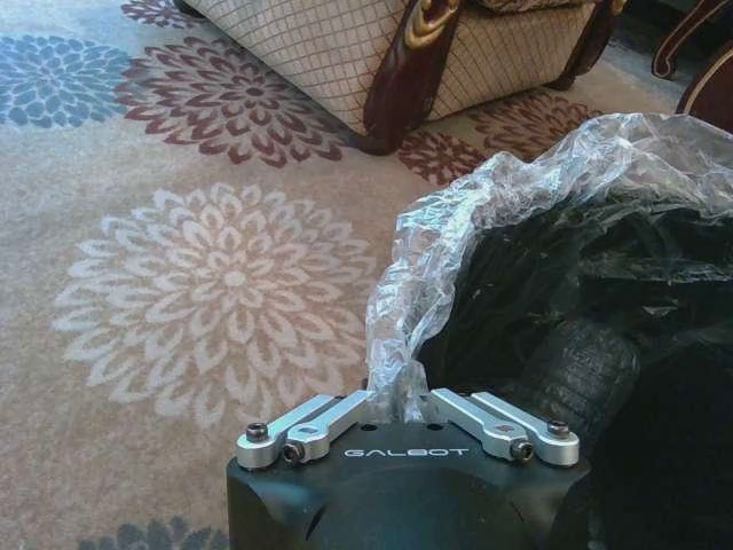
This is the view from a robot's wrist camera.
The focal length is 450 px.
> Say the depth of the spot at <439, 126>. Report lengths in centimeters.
I'd estimate 110.1 cm.
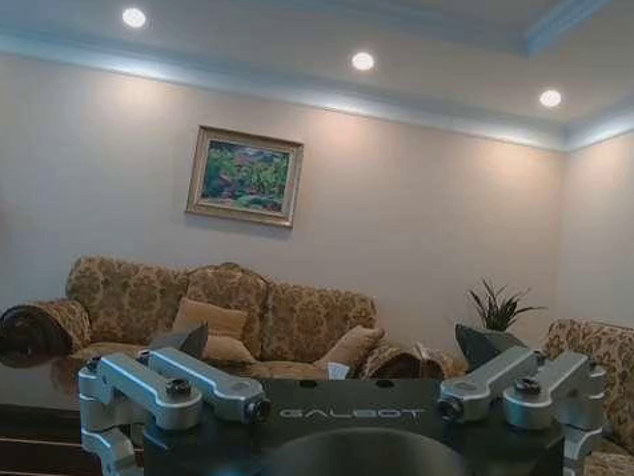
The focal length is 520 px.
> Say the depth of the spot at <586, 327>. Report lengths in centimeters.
I'd estimate 267.7 cm.
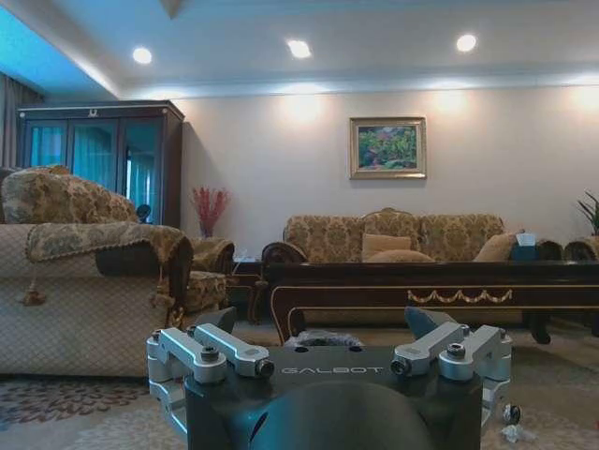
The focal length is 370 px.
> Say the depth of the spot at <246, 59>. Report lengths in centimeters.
I'd estimate 371.4 cm.
